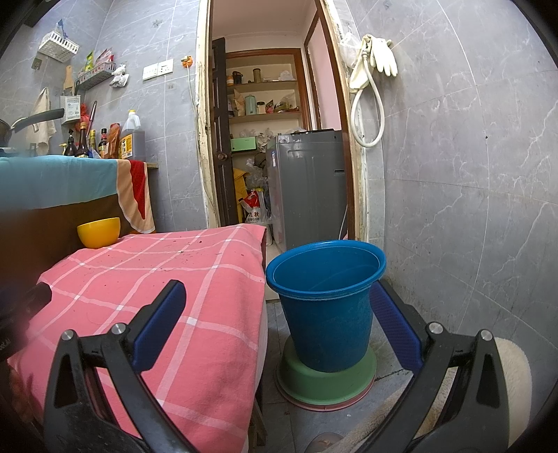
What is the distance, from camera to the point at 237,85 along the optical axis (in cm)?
188.1

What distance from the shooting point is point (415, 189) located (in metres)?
0.706

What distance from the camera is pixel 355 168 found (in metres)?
0.955

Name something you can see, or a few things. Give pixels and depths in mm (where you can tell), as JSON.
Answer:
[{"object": "grey washing machine", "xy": [310, 188], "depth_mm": 1312}, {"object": "blue bucket", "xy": [326, 303], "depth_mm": 342}, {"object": "cloth", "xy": [188, 249]}, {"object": "tiled wall", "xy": [453, 174], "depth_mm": 486}, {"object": "upturned green basin", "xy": [326, 380], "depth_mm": 423}, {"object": "open doorway", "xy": [276, 139], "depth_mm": 1227}]

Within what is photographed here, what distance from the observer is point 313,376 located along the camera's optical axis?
434mm

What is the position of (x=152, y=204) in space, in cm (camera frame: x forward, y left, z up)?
(88.4, 57.2, 8.1)

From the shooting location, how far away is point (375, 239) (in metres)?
1.003

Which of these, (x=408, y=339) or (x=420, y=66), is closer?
(x=408, y=339)

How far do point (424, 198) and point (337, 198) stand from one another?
708 millimetres

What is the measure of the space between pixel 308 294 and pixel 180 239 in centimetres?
33.0

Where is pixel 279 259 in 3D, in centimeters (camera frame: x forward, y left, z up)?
(53.5, -1.2, -9.4)

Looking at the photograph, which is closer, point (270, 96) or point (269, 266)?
point (269, 266)

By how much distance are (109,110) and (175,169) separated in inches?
21.96

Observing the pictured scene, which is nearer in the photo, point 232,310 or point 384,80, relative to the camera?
point 232,310

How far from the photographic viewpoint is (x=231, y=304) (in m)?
0.227

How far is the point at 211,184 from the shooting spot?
2.991 ft

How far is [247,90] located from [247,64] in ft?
1.186

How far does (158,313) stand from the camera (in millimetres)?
76
